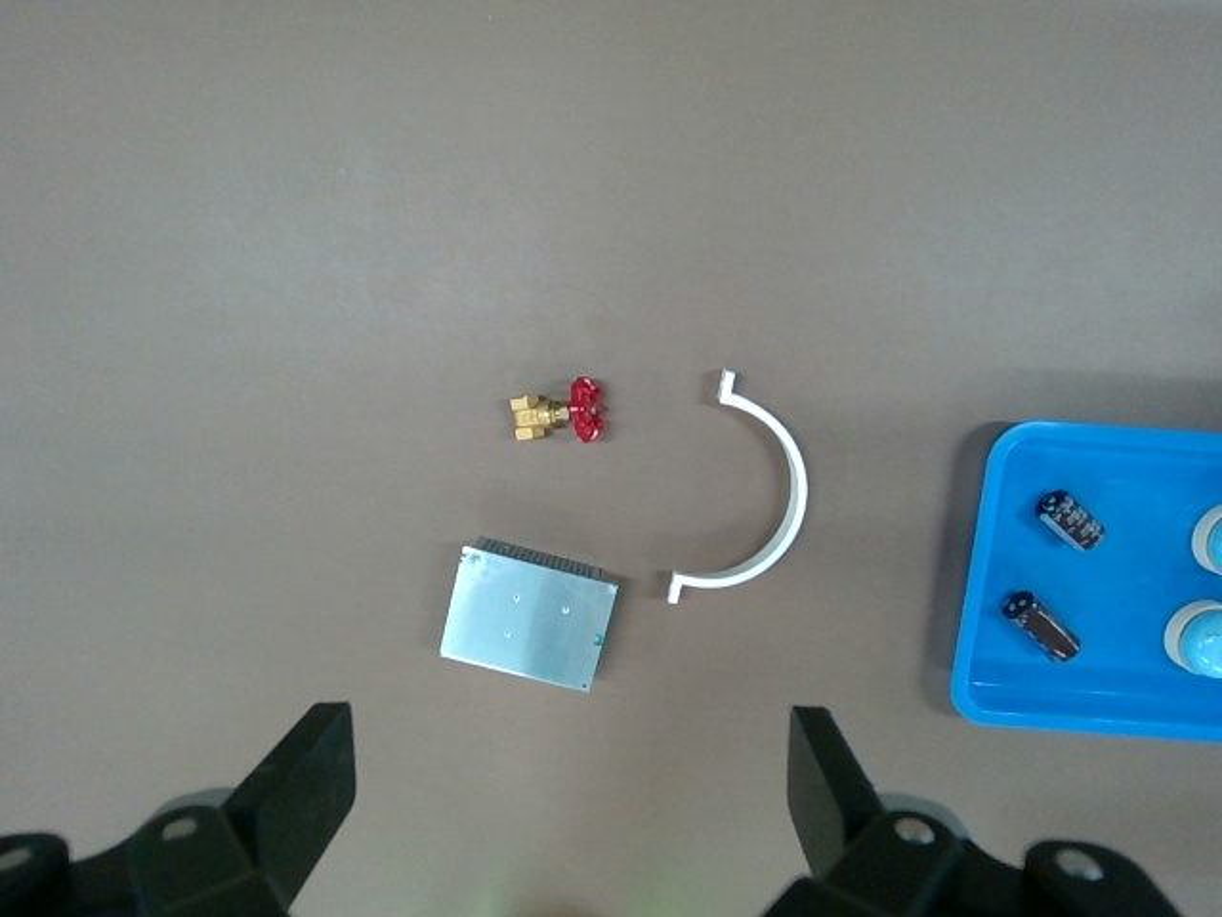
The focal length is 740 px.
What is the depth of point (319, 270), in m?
0.601
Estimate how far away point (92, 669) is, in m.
0.660
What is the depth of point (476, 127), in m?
0.581
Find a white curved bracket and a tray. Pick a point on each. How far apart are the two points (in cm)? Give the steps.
White curved bracket: at (745, 572), depth ~ 61.7 cm
Tray: at (1148, 482), depth ~ 62.1 cm
Offset in the image plane ~ 35.1 cm
Depth offset = 62.1 - 61.7 = 0.4 cm
Total distance = sqrt(offset in the image plane**2 + depth offset**2) = sqrt(35.1**2 + 0.4**2) = 35.1 cm
